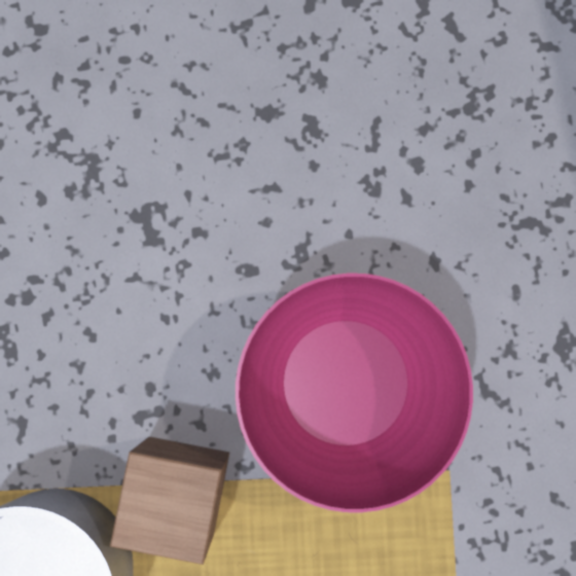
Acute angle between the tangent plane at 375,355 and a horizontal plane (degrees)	0
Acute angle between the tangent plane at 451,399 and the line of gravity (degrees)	20
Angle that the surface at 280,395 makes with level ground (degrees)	51
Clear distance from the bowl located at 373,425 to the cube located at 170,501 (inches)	0.7
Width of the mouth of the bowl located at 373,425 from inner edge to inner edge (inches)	4.6
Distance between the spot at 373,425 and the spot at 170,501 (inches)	4.9
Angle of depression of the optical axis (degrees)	87
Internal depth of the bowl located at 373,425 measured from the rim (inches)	2.0
